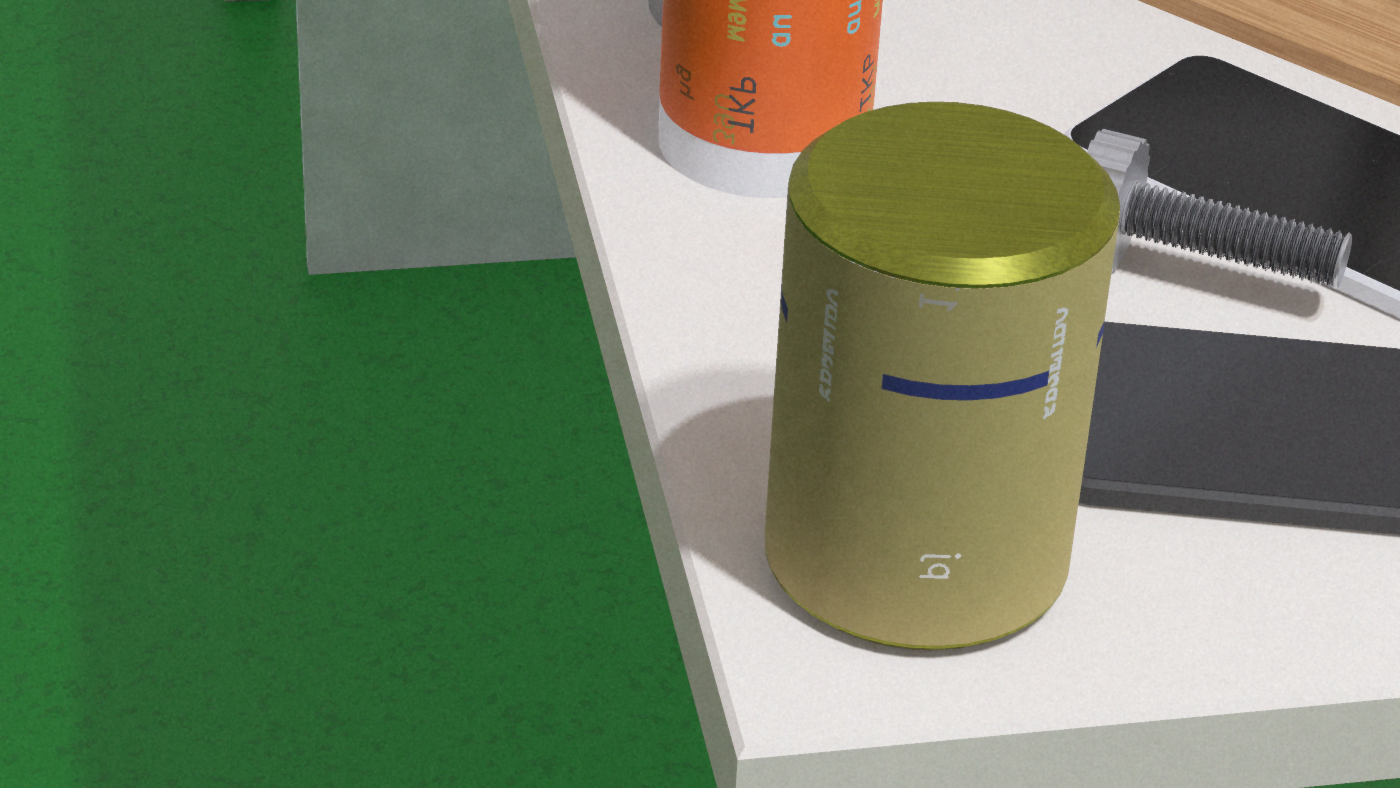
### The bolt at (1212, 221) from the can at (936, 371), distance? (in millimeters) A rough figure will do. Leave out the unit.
191

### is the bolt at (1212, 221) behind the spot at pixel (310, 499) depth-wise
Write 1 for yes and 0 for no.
0

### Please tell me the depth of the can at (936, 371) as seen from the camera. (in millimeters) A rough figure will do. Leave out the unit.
664

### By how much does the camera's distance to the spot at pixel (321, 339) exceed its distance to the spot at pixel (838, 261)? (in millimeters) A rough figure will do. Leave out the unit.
1704

